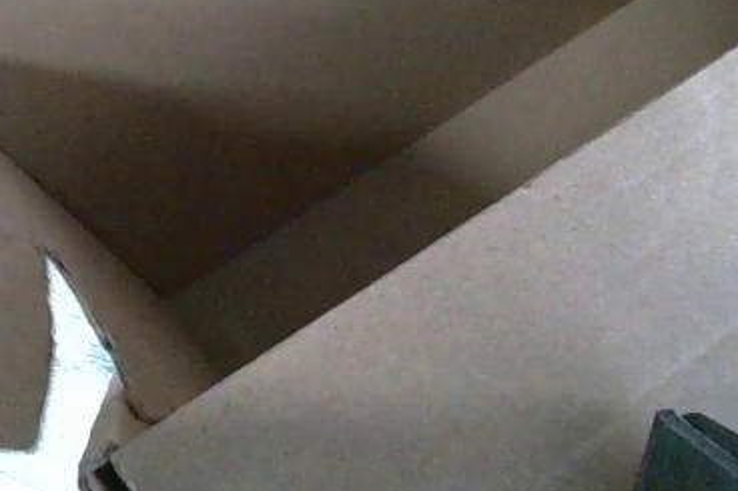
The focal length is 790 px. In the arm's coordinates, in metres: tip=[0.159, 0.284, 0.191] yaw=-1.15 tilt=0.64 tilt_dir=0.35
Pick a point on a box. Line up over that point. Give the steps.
Box: pixel (259, 53)
Going straight down, the gripper lands at: (297, 464)
Offset right in the image ≈ -0.005 m
Offset up in the image ≈ 0.079 m
Image right, in the arm's axes = (cos(yaw), sin(yaw)) = (cos(-1.15), sin(-1.15)) = (0.408, -0.913)
Image up, in the arm's axes = (-sin(yaw), cos(yaw)) = (0.913, 0.408)
Move = offset right × image right + offset up × image up = -0.005 × (0.408, -0.913) + 0.079 × (0.913, 0.408) = (0.070, 0.037) m
New position = tip + move = (0.159, 0.284) + (0.070, 0.037) = (0.229, 0.321) m
Length of the move = √(0.070² + 0.037²) = 0.079 m
Lined up already (within 0.02 m)? 0.079 ≥ 0.02, so no
